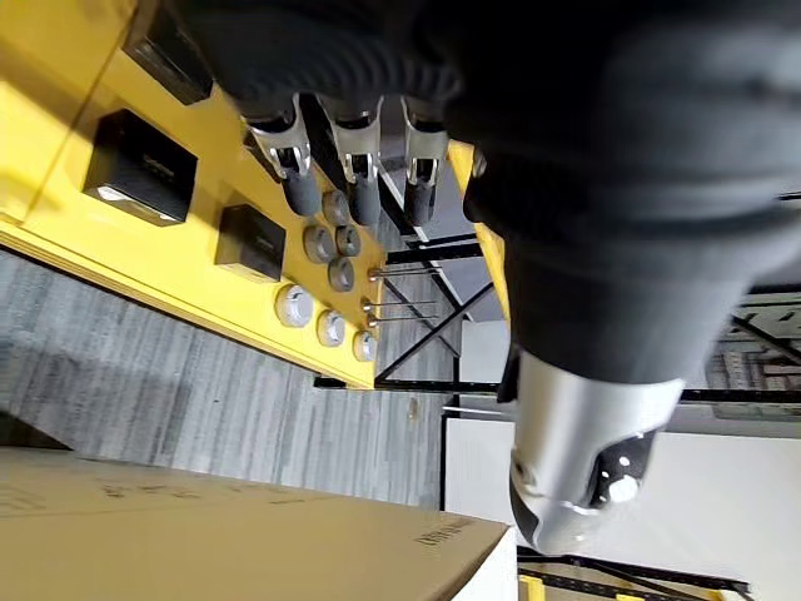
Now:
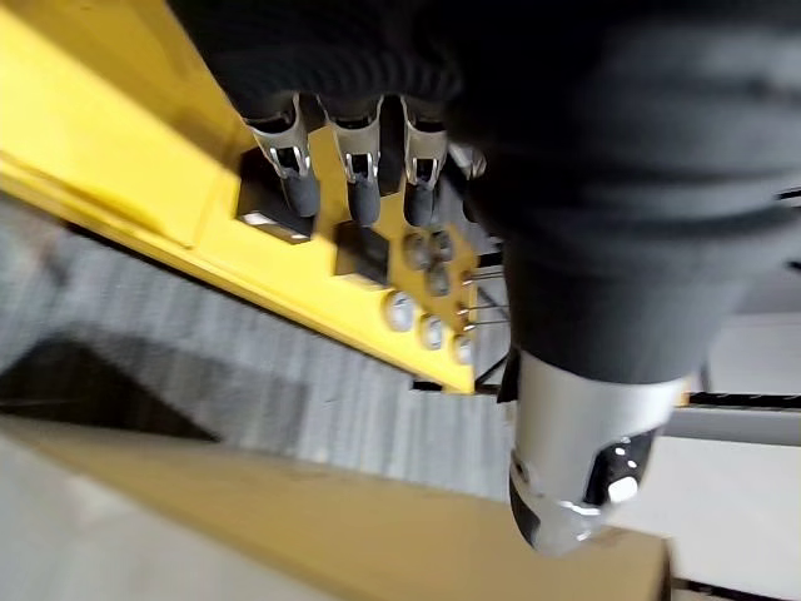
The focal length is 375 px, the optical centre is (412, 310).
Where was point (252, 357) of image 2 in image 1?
[117, 353]
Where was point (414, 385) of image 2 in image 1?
[316, 382]
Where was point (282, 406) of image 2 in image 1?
[155, 408]
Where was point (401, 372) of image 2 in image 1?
[301, 369]
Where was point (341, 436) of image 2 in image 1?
[229, 439]
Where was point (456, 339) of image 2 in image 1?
[357, 335]
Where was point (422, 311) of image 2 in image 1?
[321, 305]
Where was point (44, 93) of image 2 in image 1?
out of view
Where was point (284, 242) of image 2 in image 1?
[150, 223]
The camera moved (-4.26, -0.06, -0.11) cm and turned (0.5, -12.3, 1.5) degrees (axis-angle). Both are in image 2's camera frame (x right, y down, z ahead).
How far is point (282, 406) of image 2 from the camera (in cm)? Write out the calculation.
In image 1: (155, 408)
Lens distortion: small
Corrected for the turn = (155, 408) rotated by (-0.5, 12.3, -1.5) degrees = (261, 406)
Parallax in x = 261 − 282 = -21 px
Pixels from centre = 261 − 412 = -151 px
Depth = (focal length × move right − pixels from centre × move ahead) ÷ parallax = (375 × (-4.26) − (-151) × (-0.11)) ÷ (-21) = (-1597.5 − 16.61) ÷ (-21) = -1614.11 ÷ (-21) = 76.9 cm
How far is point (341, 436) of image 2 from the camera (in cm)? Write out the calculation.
In image 1: (229, 439)
Lens distortion: small
Corrected for the turn = (229, 439) rotated by (-0.5, 12.3, -1.5) degrees = (323, 436)
Parallax in x = 323 − 341 = -18 px
Pixels from centre = 323 − 412 = -89 px
Depth = (focal length × move right − pixels from centre × move ahead) ÷ parallax = (375 × (-4.26) − (-89) × (-0.11)) ÷ (-18) = (-1597.5 − 9.79) ÷ (-18) = -1607.29 ÷ (-18) = 89.3 cm
